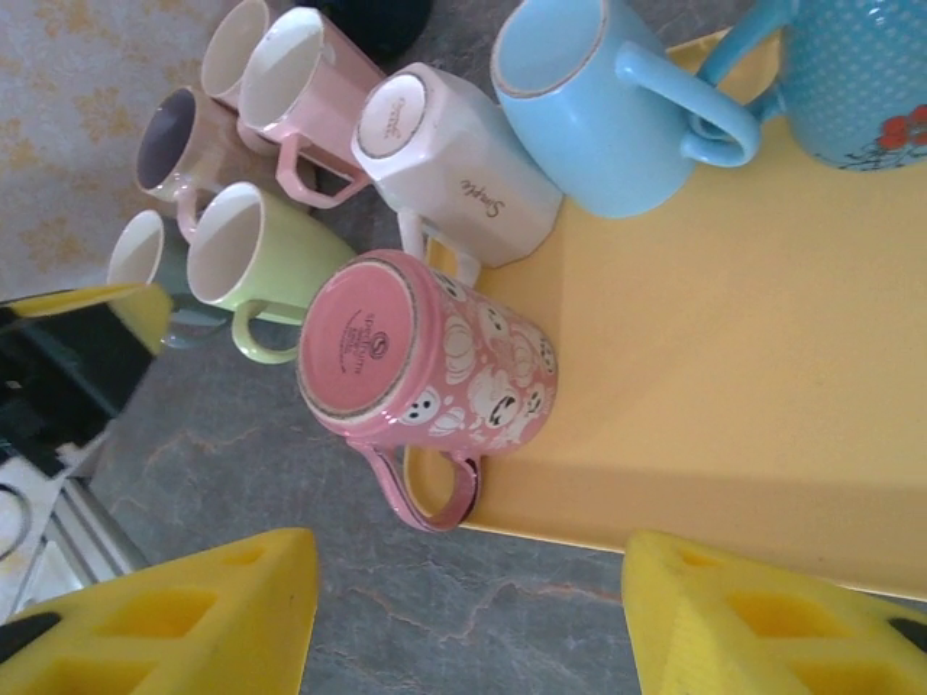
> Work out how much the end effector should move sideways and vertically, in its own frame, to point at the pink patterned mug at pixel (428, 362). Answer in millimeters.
Left by 17 millimeters; down by 35 millimeters.
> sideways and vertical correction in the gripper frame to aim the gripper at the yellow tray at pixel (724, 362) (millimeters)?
Right by 122 millimeters; down by 55 millimeters.
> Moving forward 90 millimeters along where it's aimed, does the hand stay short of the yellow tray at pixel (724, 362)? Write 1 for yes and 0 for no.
1
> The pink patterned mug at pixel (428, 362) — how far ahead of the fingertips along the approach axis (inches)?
5.3 inches.
